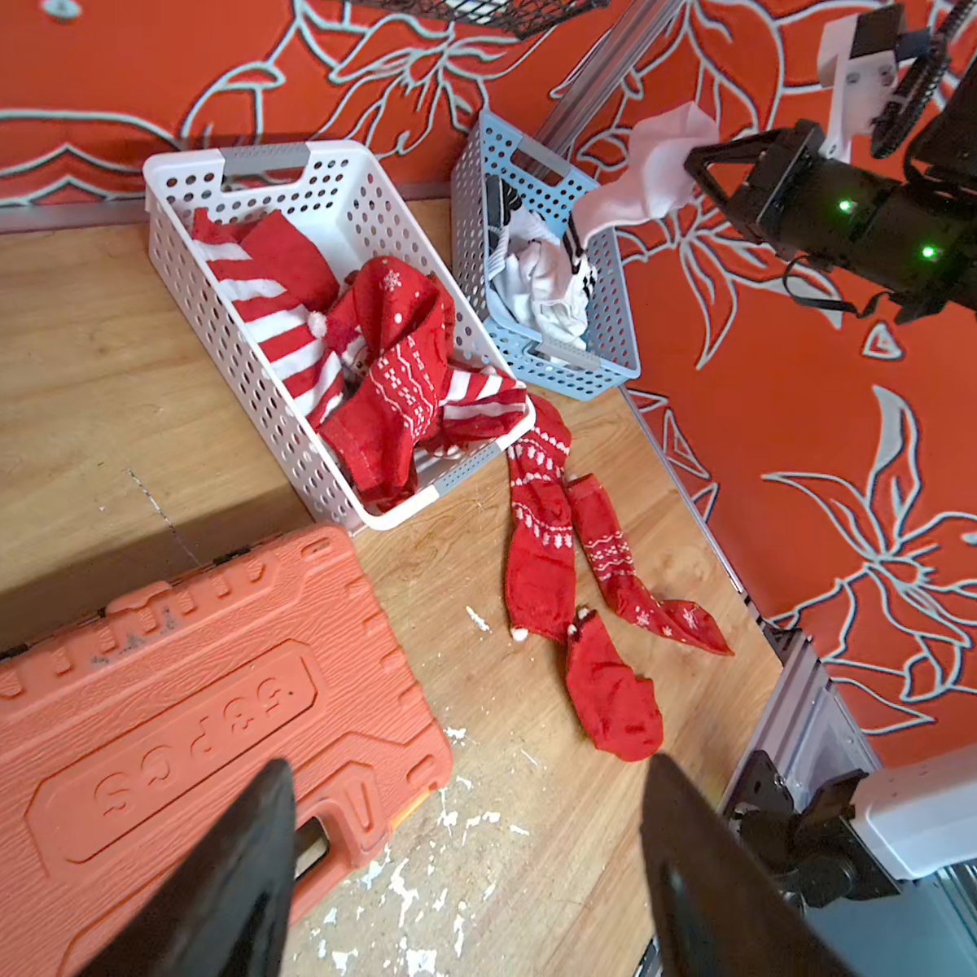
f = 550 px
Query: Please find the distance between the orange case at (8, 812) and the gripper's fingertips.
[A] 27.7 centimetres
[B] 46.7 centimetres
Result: [A] 27.7 centimetres
